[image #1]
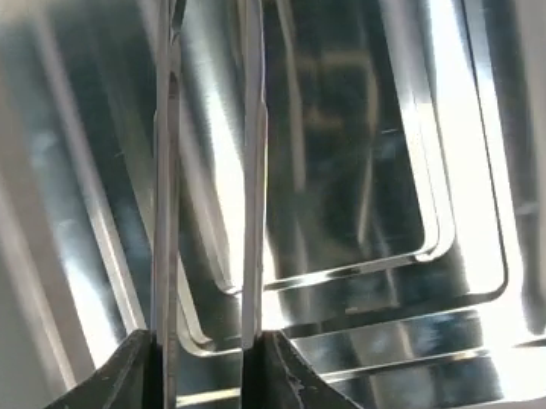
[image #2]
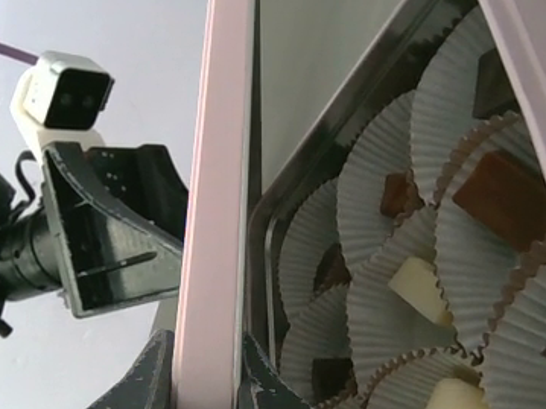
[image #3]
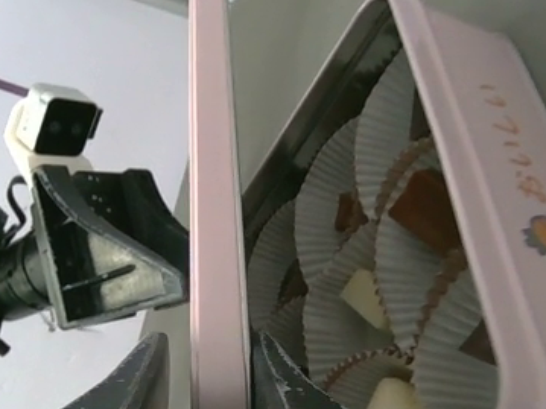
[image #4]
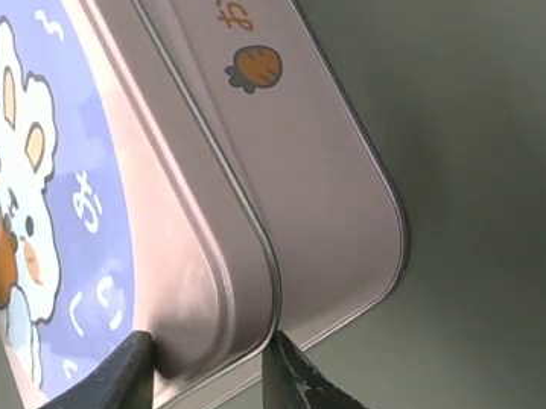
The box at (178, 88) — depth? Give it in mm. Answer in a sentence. Its depth is about 137mm.
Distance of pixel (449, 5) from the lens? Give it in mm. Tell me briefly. About 143mm.
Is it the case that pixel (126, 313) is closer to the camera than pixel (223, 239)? No
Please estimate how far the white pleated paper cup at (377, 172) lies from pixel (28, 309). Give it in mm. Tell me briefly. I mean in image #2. Roughly 662mm.
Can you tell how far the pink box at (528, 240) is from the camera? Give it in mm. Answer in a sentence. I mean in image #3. It's roughly 169mm from the lens.
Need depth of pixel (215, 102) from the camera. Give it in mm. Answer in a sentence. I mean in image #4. It's 139mm away.
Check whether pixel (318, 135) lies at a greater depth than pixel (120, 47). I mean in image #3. No
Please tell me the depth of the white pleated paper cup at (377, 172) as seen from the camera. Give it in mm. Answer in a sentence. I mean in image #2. I'd estimate 296mm.
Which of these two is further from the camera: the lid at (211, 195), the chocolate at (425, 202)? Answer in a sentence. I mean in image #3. That's the chocolate.
